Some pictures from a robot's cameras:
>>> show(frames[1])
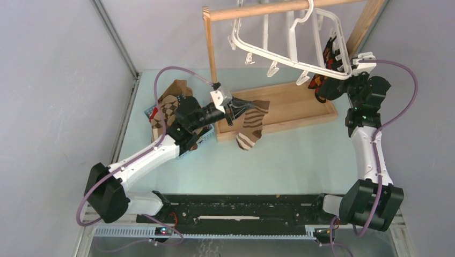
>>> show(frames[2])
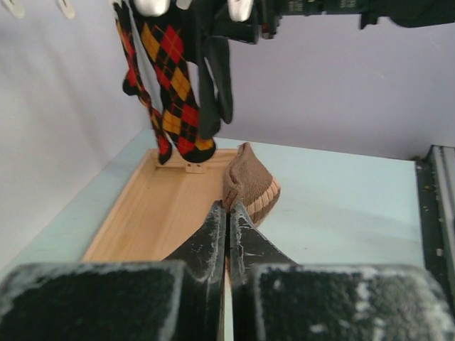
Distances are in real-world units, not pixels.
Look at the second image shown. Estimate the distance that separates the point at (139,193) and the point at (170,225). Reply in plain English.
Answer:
Approximately 11.3 centimetres.
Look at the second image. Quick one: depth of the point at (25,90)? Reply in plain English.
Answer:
Around 56.0 centimetres.
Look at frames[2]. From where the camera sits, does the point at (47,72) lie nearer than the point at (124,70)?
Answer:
Yep.
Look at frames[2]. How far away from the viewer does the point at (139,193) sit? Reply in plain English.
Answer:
It's roughly 65.4 centimetres from the lens.
